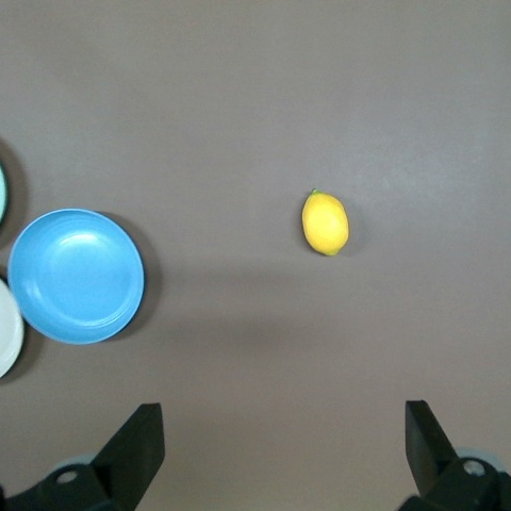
**To push the blue plate near column 73, row 270 out of the shot without it ever being centred, should the camera turn left or right?**
Right

**Which one could be packed into the other's tight-fitting case, the blue plate near column 73, row 270 or the lemon?**
The lemon

**Suppose a drawer is sized exactly for the lemon. Could the blue plate near column 73, row 270 go in it?**
No

**Say someone nudges the blue plate near column 73, row 270 straight toward the middle of the picture. Would it slide right or left?**
Right

